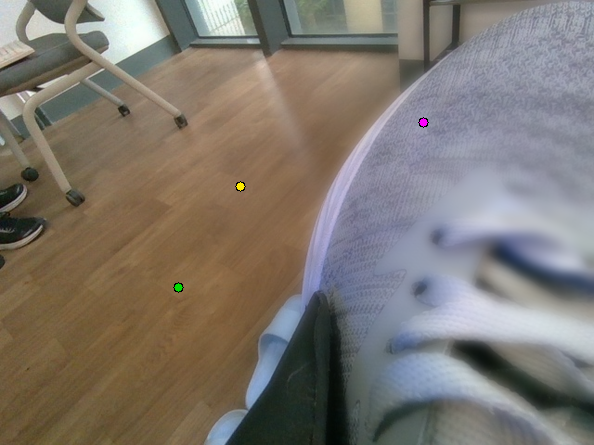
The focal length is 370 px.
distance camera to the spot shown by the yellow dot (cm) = 116
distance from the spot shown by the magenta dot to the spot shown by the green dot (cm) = 86
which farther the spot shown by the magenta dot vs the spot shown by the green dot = spot shown by the green dot
